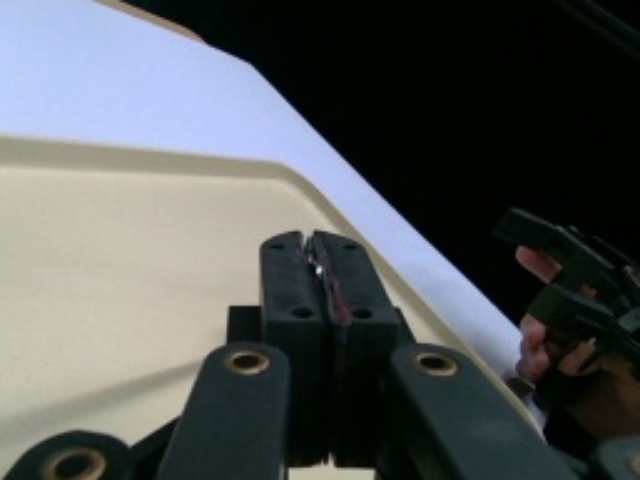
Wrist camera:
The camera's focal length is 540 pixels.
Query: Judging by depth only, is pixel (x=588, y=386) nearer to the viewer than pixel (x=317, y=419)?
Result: no
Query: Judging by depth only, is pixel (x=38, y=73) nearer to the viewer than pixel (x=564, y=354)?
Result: yes
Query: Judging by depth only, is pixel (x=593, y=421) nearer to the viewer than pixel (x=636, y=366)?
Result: no
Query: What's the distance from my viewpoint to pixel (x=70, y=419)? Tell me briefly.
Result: 15.5 cm or so.
